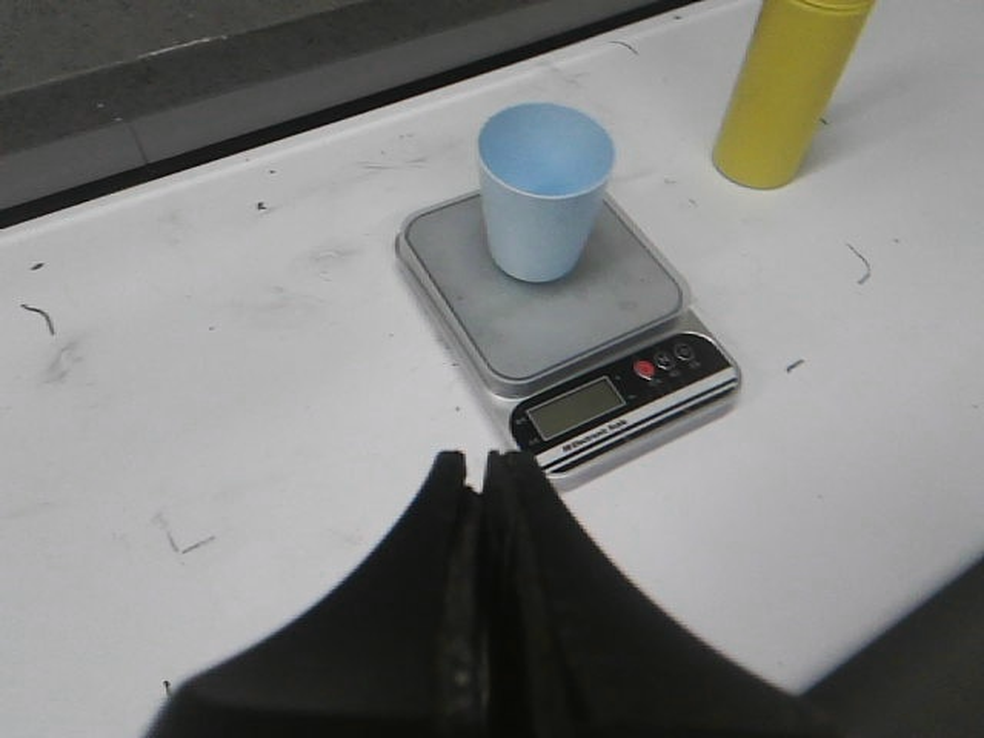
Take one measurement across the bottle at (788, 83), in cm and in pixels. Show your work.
Actual size ≈ 6.2 cm
Edges: (744, 63), (828, 101)
Apparent size = sqrt((828 - 744)^2 + (101 - 63)^2) = 92 px
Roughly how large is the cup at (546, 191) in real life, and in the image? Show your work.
Actual size ≈ 10.0 cm
Edges: (546, 103), (546, 280)
Apparent size = 280 - 103 = 177 px
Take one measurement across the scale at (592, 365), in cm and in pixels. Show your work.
Actual size ≈ 14.4 cm
Edges: (468, 372), (662, 257)
Apparent size = sqrt((662 - 468)^2 + (372 - 257)^2) = 226 px
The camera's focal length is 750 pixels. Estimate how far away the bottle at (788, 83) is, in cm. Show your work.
Depth = focal length * actual size / apparent size = 750 * 6.2 / 92 = 50.5 cm
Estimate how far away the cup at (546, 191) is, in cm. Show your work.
Depth = focal length * actual size / apparent size = 750 * 10.0 / 177 = 42.4 cm
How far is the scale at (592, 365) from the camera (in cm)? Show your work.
Depth = focal length * actual size / apparent size = 750 * 14.4 / 226 = 47.8 cm
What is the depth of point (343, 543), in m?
0.394
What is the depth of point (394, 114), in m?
0.600
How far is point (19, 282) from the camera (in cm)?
48.7
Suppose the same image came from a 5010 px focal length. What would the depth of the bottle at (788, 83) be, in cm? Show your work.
Depth = focal length * actual size / apparent size = 5010 * 6.2 / 92 = 337.6 cm
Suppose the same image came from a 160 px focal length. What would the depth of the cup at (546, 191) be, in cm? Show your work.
Depth = focal length * actual size / apparent size = 160 * 10.0 / 177 = 9.0 cm
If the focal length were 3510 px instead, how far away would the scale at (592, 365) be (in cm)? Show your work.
Depth = focal length * actual size / apparent size = 3510 * 14.4 / 226 = 223.6 cm
